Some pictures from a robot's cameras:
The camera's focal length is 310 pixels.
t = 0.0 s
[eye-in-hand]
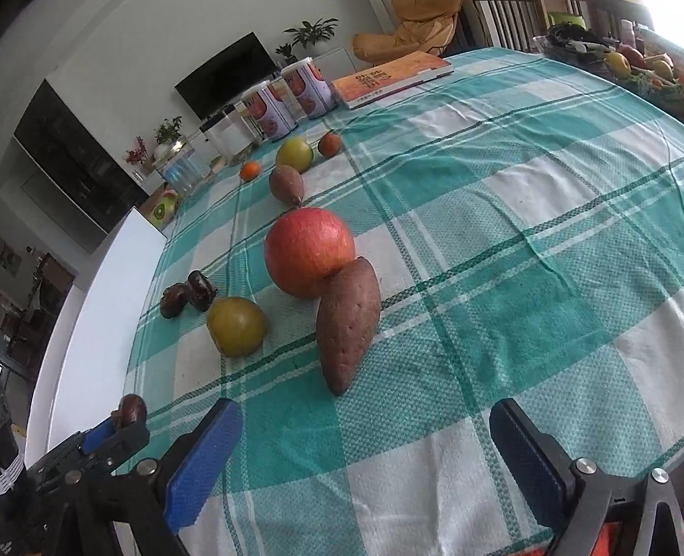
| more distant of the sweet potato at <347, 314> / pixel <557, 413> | The sweet potato at <347, 314>. |
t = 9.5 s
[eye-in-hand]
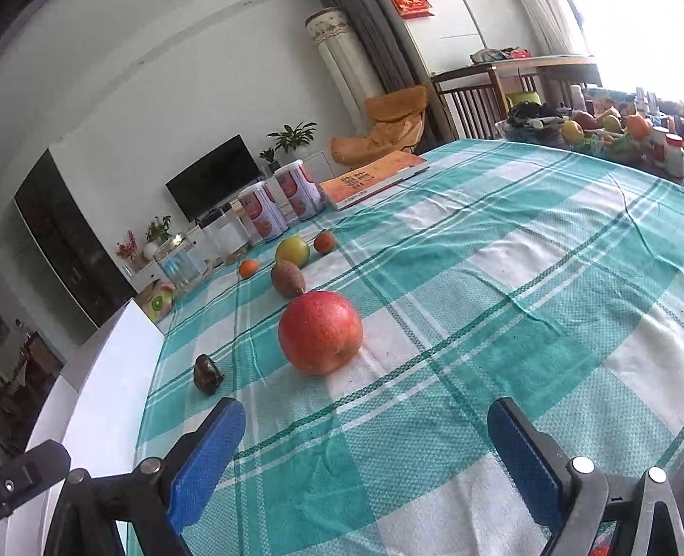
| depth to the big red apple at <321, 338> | 8.6 in. |
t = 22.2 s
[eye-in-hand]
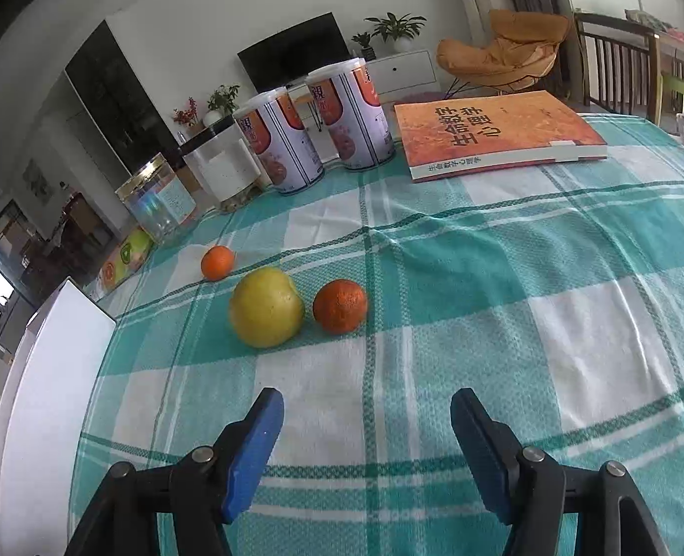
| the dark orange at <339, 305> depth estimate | 6.7 in. |
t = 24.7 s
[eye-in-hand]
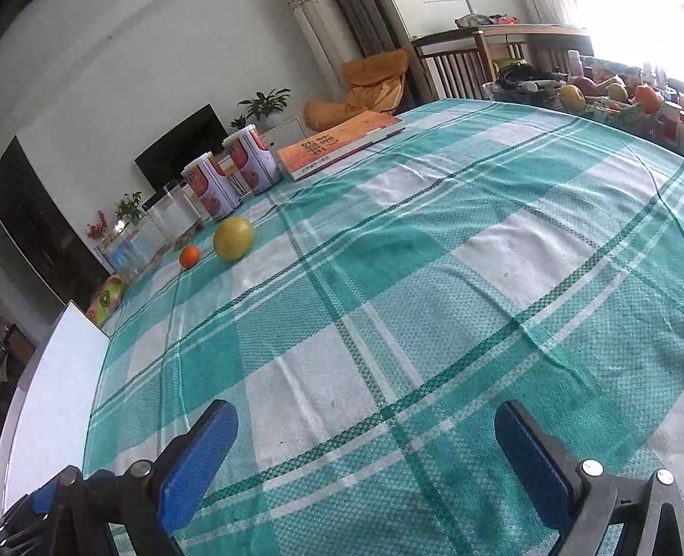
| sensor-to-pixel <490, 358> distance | 5.4 in. |
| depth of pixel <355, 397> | 6.1 in. |
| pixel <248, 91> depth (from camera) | 93.2 in. |
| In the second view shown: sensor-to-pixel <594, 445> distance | 4.1 in. |
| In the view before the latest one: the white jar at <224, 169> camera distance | 13.7 in. |
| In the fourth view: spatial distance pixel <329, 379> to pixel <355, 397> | 0.9 in. |
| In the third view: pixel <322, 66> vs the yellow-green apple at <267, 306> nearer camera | The yellow-green apple at <267, 306>. |
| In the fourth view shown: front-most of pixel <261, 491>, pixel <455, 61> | Pixel <261, 491>. |
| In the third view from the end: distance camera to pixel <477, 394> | 6.7 in. |
